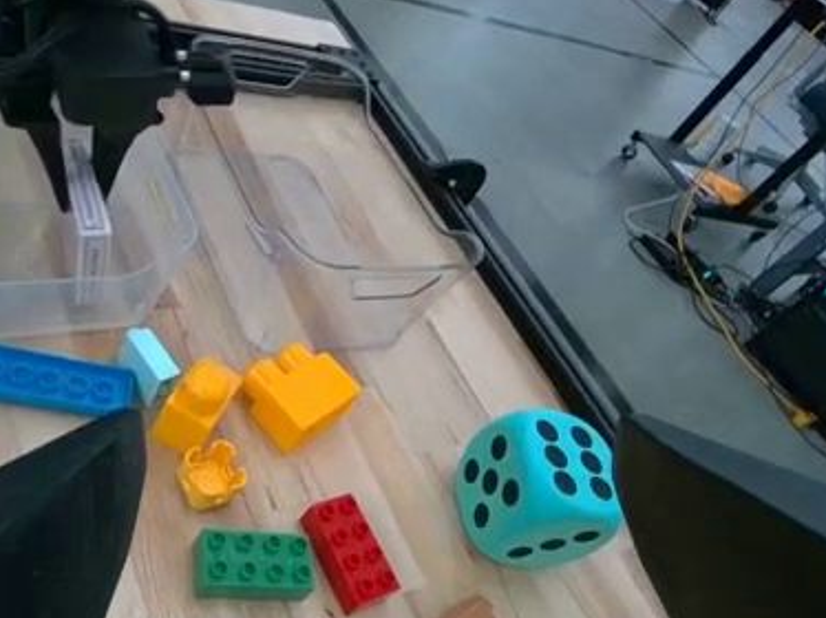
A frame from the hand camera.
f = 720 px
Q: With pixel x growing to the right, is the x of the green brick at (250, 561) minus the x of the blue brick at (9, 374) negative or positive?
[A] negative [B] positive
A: B
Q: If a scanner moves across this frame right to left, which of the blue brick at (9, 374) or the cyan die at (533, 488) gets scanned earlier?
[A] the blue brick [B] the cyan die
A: B
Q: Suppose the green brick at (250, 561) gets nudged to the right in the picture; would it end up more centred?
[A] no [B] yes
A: B
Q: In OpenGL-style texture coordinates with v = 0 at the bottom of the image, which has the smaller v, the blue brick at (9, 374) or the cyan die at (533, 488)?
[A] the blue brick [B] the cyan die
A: B
